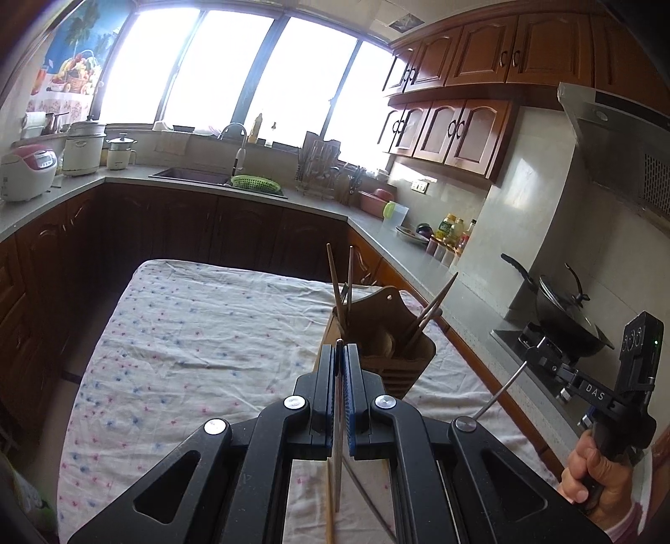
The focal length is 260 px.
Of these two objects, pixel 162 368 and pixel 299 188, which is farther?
pixel 299 188

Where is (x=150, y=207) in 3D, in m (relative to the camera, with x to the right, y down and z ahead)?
(-0.960, -0.401, 1.013)

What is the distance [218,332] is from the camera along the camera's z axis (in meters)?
0.408

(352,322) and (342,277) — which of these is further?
(342,277)

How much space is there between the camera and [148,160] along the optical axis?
4.090ft

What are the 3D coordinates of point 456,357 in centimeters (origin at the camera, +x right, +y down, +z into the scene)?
(29.2, 17.8, 58.2)

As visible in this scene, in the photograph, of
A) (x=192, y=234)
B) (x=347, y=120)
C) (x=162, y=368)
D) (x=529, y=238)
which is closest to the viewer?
(x=162, y=368)

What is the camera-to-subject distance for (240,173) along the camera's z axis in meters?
1.459

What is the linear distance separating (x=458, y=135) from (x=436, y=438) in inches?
53.61

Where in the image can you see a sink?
(188, 176)

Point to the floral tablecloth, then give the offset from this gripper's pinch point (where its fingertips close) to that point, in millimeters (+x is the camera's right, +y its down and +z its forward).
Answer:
(188, 334), offset (-251, 47, 244)

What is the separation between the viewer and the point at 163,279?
1.534 feet

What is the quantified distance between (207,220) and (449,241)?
127.6 cm

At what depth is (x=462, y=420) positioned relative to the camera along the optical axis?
0.201 ft

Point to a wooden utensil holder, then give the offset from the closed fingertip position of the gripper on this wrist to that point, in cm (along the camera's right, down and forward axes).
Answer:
(413, 359), offset (10.7, 7.1, 22.2)

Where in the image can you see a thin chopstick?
(338, 460)

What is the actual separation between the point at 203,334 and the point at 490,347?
653mm

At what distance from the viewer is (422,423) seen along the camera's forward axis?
6.3cm

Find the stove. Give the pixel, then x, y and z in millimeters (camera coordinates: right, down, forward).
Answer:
[514,342], at (523, 169, 626)

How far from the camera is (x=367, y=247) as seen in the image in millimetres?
1191

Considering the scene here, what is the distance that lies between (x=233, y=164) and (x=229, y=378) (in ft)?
5.178

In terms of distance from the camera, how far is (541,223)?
0.694 m
